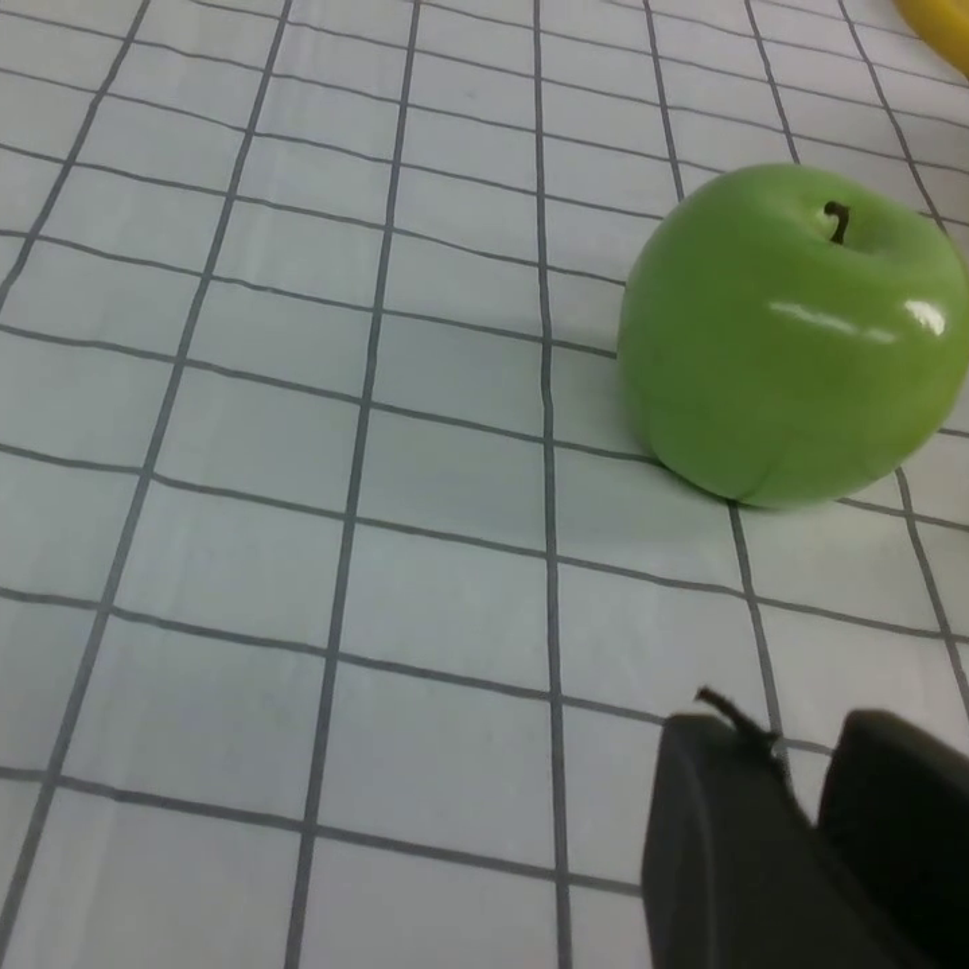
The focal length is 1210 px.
Operator: how wide would u say the green apple is
(Unit: cm) Tell me briefly.
Robot: Somewhere near 7.6 cm.
